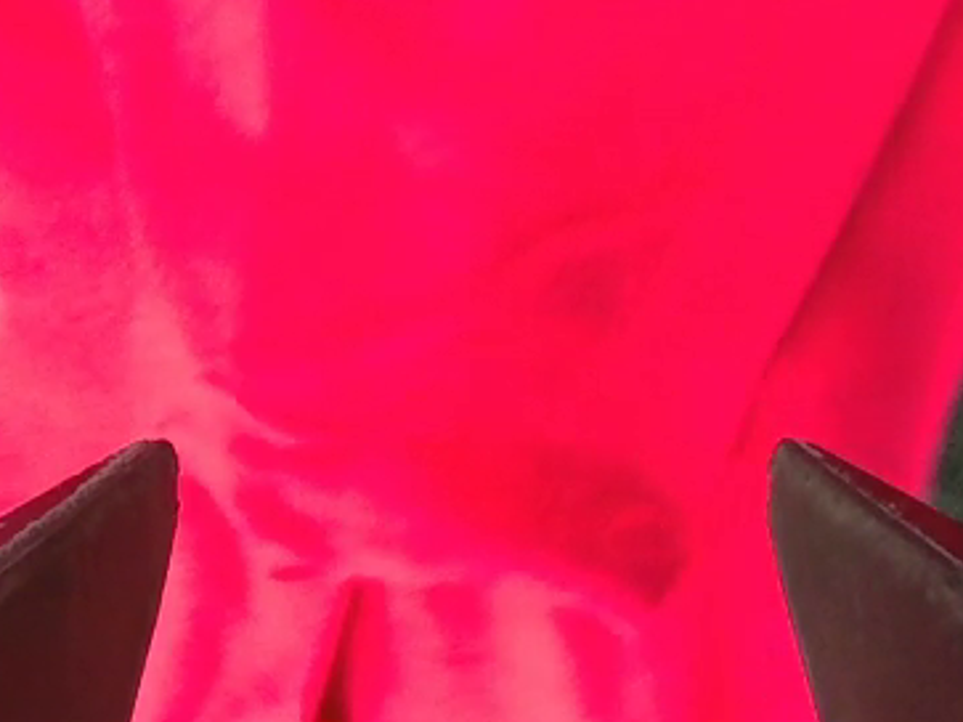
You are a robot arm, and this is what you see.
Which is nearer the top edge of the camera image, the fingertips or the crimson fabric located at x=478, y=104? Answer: The crimson fabric located at x=478, y=104.
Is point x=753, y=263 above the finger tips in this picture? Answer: Yes.
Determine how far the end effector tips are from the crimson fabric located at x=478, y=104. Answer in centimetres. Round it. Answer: 5cm.
